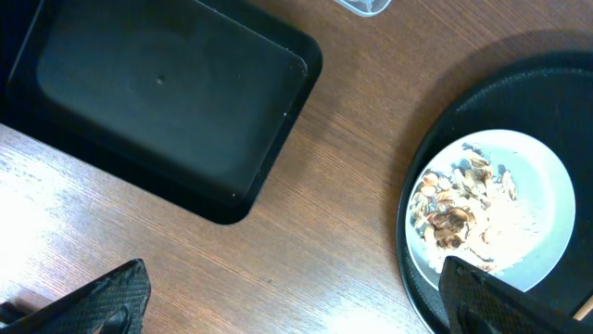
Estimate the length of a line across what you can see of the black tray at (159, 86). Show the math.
Physical size ≈ 25.8 cm
Edges: (32, 19), (285, 138)
Apparent size = √((285 - 32)² + (138 - 19)²) = 280 px
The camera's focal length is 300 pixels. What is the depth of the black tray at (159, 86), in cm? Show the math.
Distance from the camera = focal length × physical size / apparent size = 300 × 25.8 / 280 = 27.6 cm
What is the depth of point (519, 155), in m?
0.317
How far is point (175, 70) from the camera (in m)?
0.291
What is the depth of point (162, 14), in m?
0.284
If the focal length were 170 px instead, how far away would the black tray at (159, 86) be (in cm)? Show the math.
Distance from the camera = focal length × physical size / apparent size = 170 × 25.8 / 280 = 15.7 cm
